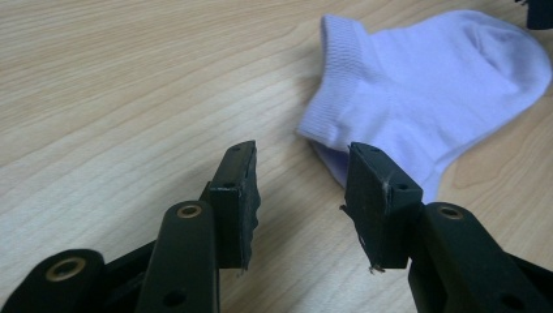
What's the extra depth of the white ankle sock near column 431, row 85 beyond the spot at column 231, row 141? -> ~3.6 centimeters
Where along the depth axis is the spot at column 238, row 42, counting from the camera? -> ~15.9 centimeters
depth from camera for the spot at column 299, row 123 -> ~13.6 centimeters
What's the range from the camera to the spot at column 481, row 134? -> ~16.1 centimeters
